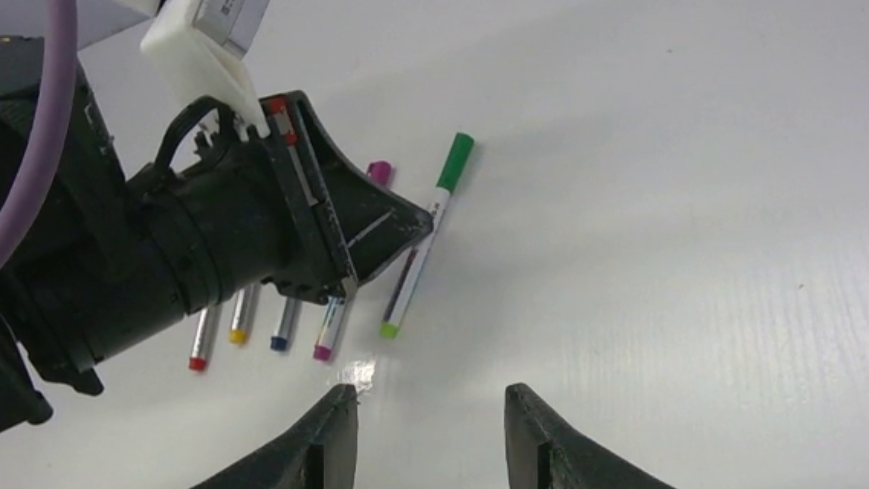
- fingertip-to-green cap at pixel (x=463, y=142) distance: 27 cm
